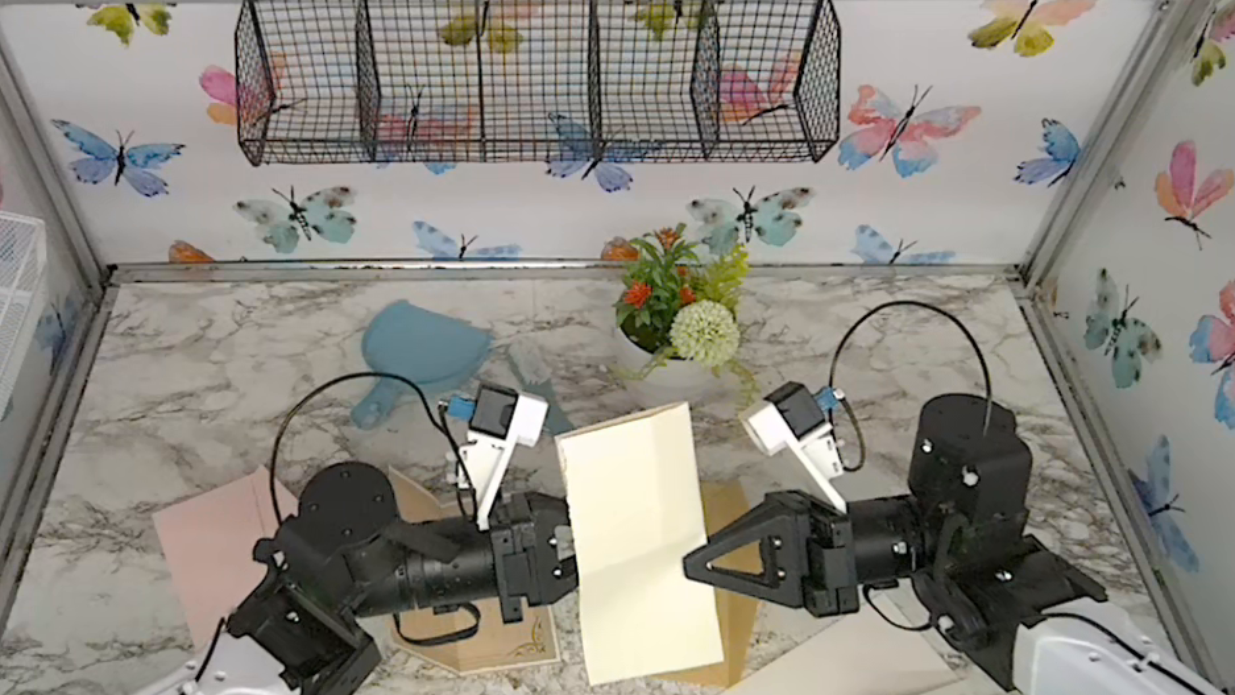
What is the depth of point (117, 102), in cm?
107.0
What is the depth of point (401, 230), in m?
1.24
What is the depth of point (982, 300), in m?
1.22
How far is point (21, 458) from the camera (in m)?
1.12
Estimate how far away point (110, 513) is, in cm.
102.0
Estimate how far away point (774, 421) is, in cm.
66.1
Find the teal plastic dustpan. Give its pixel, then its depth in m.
(409, 344), 1.166 m
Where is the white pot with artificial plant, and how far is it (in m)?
(678, 314), 0.980 m
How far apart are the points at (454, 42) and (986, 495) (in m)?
0.66
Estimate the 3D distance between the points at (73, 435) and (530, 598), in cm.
66.6
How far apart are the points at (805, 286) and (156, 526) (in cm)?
80.0
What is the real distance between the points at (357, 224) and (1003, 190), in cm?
77.9
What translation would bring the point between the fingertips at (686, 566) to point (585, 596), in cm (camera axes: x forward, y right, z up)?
-1.9, -7.0, -1.7
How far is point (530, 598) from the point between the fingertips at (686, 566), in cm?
11.2
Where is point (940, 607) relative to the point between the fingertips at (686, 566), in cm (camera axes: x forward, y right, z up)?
-5.7, 15.0, -1.4
